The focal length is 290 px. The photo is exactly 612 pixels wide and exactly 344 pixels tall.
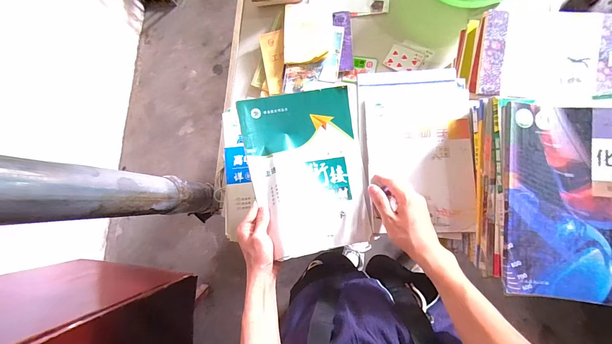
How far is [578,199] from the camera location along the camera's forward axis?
16.95 inches

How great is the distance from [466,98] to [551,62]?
0.18 m

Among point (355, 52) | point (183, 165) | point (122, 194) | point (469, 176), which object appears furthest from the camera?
point (183, 165)

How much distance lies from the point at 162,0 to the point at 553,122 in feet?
5.55

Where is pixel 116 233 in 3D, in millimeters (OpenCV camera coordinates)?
(-944, 308, 1436)

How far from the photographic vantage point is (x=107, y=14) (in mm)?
1287

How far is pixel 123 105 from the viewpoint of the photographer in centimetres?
143.5

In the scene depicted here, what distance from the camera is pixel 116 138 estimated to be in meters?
1.42

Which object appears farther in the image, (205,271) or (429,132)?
(205,271)

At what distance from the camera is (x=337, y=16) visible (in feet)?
2.45

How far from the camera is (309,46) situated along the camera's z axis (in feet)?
2.42

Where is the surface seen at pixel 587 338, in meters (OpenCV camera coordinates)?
(1.092, 0.647, 1.118)

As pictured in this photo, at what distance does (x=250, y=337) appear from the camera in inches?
15.77

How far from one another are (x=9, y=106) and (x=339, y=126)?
41.14 inches

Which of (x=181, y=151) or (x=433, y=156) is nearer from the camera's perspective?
(x=433, y=156)

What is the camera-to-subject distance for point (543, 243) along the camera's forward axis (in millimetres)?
428

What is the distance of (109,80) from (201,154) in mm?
529

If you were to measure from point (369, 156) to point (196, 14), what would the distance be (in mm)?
1369

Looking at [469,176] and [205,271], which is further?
[205,271]

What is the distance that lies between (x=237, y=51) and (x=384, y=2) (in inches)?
16.28

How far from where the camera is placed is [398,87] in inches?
21.78

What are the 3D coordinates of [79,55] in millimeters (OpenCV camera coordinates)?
(-931, -479, 1181)

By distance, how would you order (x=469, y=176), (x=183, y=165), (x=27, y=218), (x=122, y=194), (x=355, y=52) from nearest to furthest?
1. (x=27, y=218)
2. (x=122, y=194)
3. (x=469, y=176)
4. (x=355, y=52)
5. (x=183, y=165)
